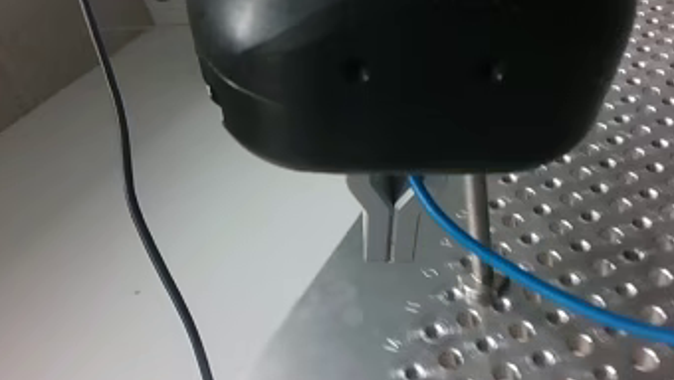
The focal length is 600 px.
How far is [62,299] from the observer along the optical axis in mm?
1401

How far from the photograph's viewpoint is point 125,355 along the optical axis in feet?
3.967

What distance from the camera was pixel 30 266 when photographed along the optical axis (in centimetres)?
154.7

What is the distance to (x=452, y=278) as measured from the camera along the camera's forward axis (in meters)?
0.246

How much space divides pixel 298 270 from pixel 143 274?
1.214 ft

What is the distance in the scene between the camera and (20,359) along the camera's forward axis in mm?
1268

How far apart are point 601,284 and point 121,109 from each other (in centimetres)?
22.6

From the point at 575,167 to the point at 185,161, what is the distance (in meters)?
1.665

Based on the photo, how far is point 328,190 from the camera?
156.6cm

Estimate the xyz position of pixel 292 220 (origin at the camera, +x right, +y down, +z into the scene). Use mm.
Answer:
(-111, 77, 1496)

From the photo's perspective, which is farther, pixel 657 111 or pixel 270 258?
pixel 270 258

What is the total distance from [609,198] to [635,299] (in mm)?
60

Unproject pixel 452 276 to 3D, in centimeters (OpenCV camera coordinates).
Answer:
(4.8, 3.6, 24.8)

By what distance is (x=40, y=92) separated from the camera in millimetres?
2559

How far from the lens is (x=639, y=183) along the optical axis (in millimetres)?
268

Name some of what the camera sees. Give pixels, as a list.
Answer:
- thin blue cable (556,299)

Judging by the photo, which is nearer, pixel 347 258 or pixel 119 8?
pixel 347 258

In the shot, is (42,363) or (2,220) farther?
(2,220)
